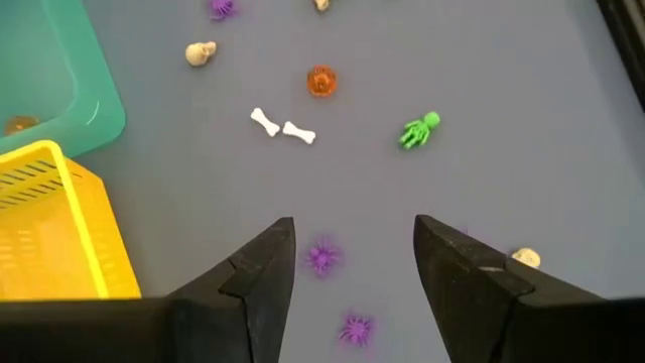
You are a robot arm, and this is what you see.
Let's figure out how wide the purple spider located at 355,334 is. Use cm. Probably around 2.0 centimetres.
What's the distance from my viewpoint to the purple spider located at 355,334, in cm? About 23.8 centimetres from the camera.
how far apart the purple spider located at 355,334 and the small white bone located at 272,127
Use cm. 16.6 centimetres or so.
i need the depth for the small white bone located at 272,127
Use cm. It's 25.4 centimetres away.
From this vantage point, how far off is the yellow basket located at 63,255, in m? Around 0.239 metres.
